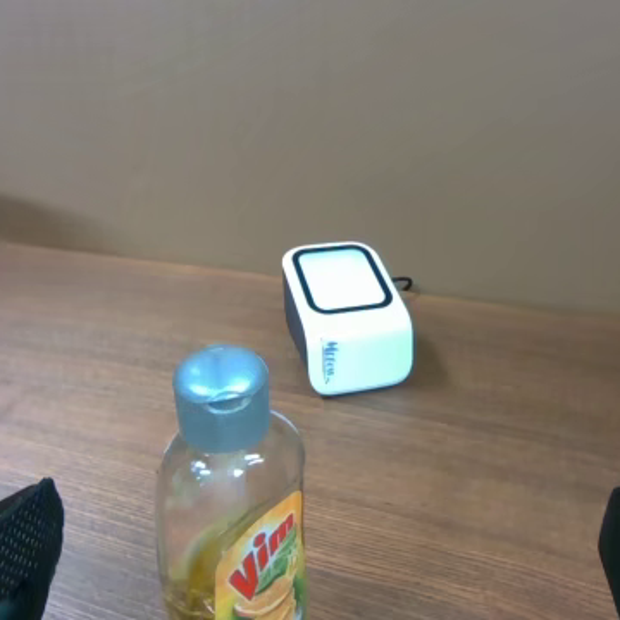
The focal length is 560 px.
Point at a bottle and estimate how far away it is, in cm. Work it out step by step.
Pixel: (231, 567)
Endpoints: (157, 484), (301, 482)
Span in pixels = √((301 - 157)² + (484 - 482)²) = 144 px
True span ≈ 5.1 cm
Distance from the camera = focal length · true span / span in pixels = 560 · 5.1 / 144 = 19.8 cm
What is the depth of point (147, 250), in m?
0.724
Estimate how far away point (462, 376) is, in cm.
48.3
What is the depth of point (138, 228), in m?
0.712
